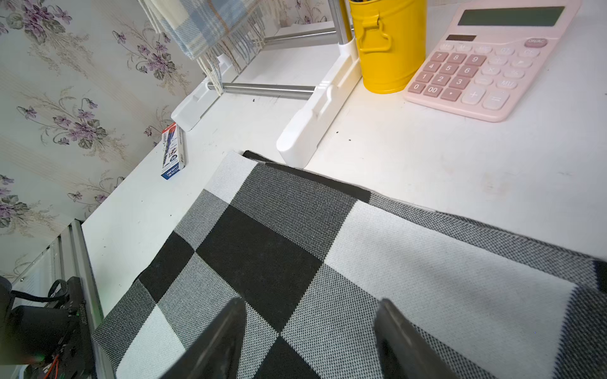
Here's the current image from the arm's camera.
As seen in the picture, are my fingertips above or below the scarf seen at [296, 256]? Below
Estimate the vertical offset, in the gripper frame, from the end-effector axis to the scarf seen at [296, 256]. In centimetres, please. 7.9cm down
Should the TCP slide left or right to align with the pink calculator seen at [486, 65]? Right
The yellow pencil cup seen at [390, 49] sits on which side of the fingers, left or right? Right
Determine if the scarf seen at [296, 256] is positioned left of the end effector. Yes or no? Yes
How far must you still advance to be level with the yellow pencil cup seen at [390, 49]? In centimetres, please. 24.9cm
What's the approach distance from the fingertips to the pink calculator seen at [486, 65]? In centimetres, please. 21.8cm
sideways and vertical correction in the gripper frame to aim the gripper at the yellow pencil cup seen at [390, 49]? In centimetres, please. 10.4cm to the right, 11.4cm up
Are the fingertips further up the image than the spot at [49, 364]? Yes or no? Yes
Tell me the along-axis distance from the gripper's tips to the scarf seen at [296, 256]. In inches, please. 4.6in
